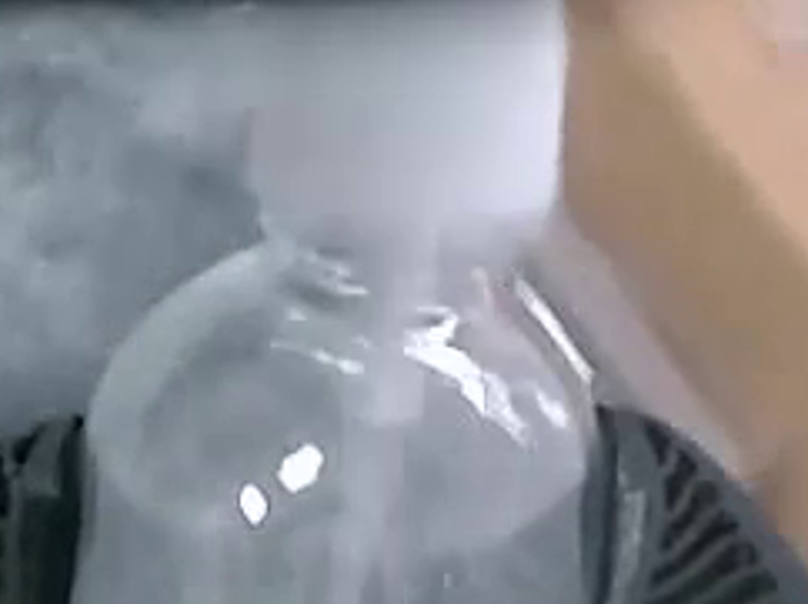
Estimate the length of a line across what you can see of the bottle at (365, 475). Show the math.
Real size ≈ 4.2 cm
Edges: (88, 475), (585, 475)
Size in the image = 585 - 88 = 497 px
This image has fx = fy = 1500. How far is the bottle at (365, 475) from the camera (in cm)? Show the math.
Depth = focal length × real size / size in the image = 1500 × 4.2 / 497 = 12.7 cm
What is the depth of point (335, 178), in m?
0.12
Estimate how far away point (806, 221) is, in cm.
25.7
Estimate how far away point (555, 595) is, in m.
0.13
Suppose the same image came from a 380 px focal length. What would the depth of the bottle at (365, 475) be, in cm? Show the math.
Depth = focal length × real size / size in the image = 380 × 4.2 / 497 = 3.2 cm
